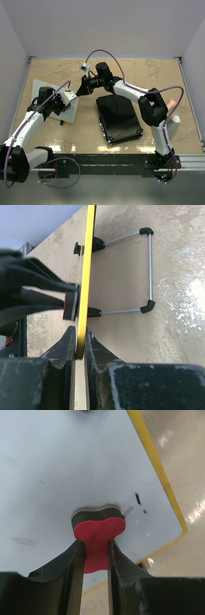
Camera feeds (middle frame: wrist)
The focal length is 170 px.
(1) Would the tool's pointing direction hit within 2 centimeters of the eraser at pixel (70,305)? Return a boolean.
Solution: false
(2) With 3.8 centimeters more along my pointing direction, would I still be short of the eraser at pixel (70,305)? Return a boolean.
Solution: true
